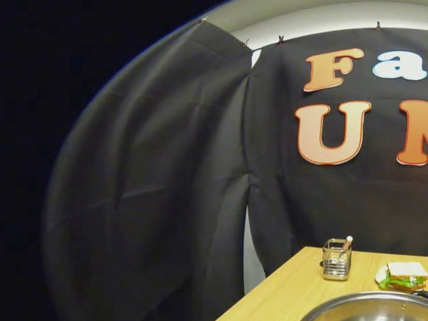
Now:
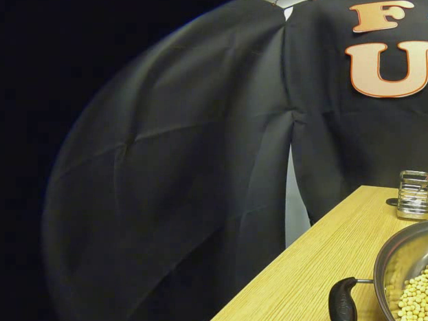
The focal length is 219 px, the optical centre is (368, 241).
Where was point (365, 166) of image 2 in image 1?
[311, 227]
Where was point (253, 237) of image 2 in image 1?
[217, 286]
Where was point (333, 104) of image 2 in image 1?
[284, 167]
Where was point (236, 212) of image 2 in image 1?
[203, 265]
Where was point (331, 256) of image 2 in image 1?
[266, 309]
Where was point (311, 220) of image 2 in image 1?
[264, 273]
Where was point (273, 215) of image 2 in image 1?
[232, 268]
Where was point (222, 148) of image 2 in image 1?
[191, 210]
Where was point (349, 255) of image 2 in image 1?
[278, 308]
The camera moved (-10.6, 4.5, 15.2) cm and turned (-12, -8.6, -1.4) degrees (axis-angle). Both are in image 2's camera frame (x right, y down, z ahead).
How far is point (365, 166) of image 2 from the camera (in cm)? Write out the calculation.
In image 1: (311, 227)
Lens distortion: too large to triangulate
Depth ≈ 79.6 cm
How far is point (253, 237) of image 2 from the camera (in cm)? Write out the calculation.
In image 1: (217, 286)
Lens distortion: too large to triangulate
Depth ≈ 68.0 cm
